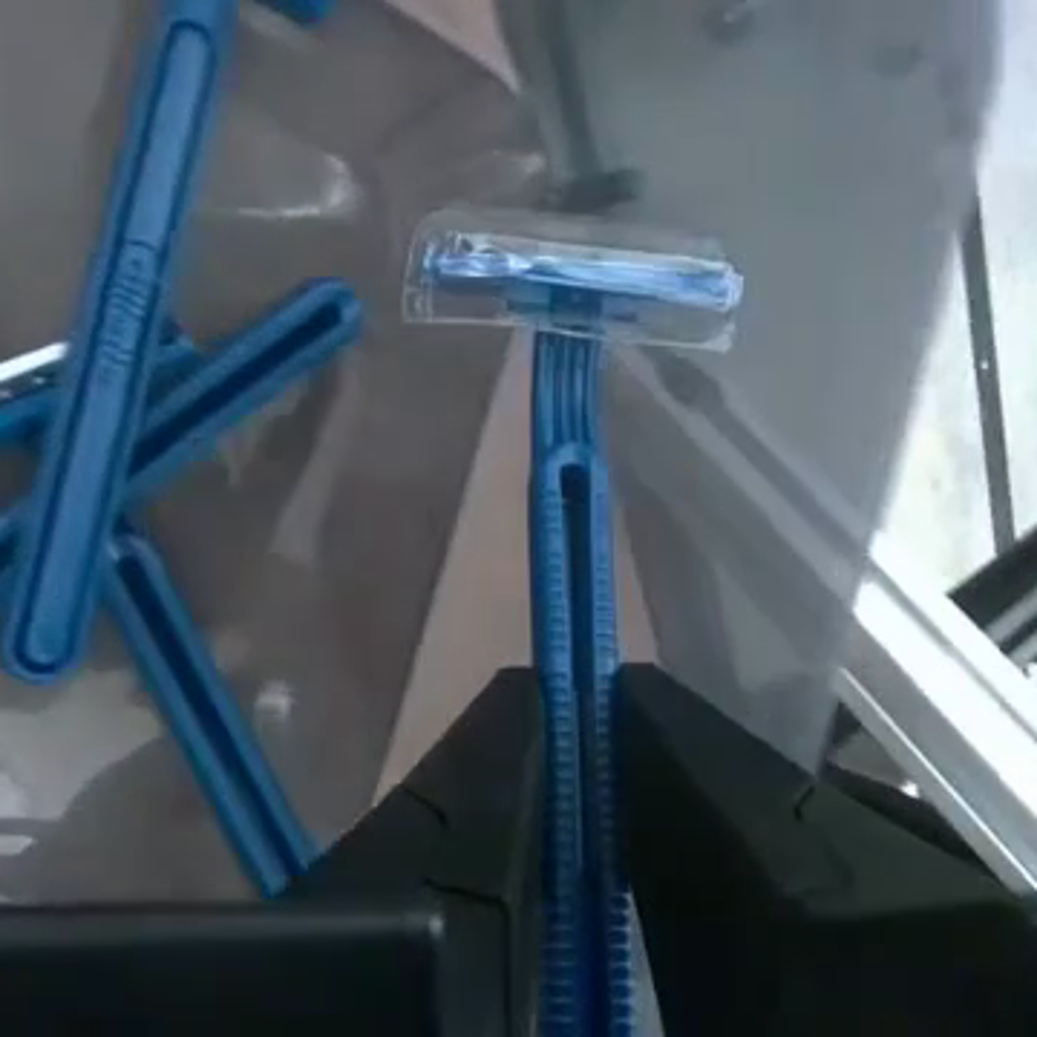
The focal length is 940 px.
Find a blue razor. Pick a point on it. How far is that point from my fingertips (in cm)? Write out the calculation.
Where the fingertips would meet: at (585, 691), depth: about 11.0 cm
Blue razor: at (47, 609), depth: about 11.8 cm
Ahead = object depth - fingertip depth = 11.8 - 11.0 = 0.8 cm
Right of the fingertips: about -6.7 cm
Down from the fingertips: about -0.9 cm
Distance = sqrt(ahead^2 + right^2 + down^2) = sqrt(0.8^2 + (-6.7)^2 + (-0.9)^2) = 6.8 cm
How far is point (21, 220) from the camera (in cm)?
13.3
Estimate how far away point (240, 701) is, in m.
0.159
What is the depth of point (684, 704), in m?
0.093
